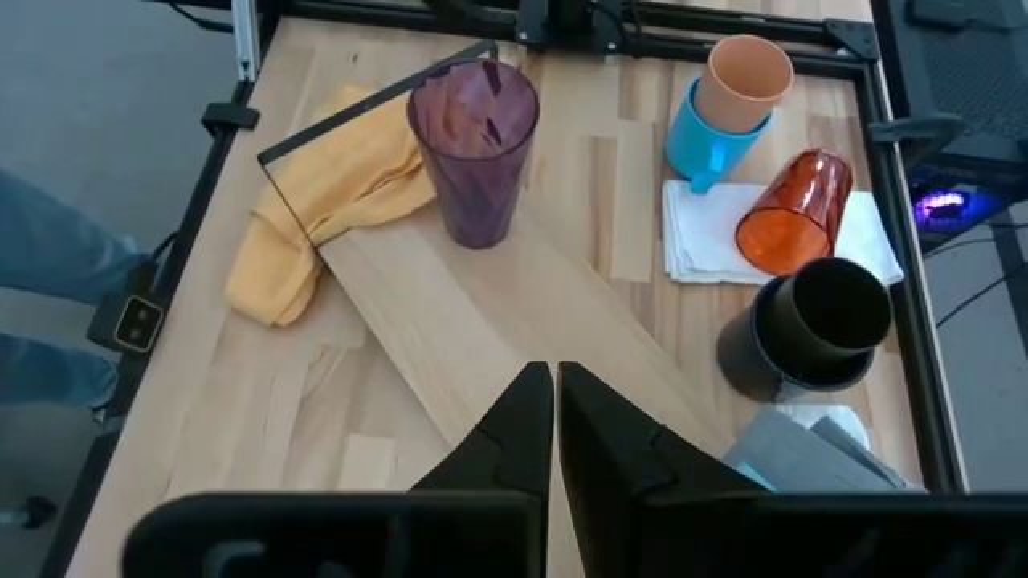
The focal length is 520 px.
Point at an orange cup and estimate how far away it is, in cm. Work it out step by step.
Position in the image: (787, 232)
Edge pixels: (761, 268), (846, 161)
Size in the image = √((846 - 761)² + (268 - 161)²) = 137 px
Actual size ≈ 13.3 cm
Depth = focal length · actual size / size in the image = 520 · 13.3 / 137 = 50.5 cm
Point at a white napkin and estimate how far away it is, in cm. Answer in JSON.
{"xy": [704, 259], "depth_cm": 53.6}
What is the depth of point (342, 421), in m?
0.471
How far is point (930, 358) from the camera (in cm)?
50.7
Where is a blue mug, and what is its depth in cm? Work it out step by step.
Position in the image: (704, 151)
Edge pixels: (673, 123), (741, 158)
Size in the image = √((741 - 673)² + (158 - 123)²) = 76 px
Actual size ≈ 7.9 cm
Depth = focal length · actual size / size in the image = 520 · 7.9 / 76 = 54.1 cm
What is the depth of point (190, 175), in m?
1.489
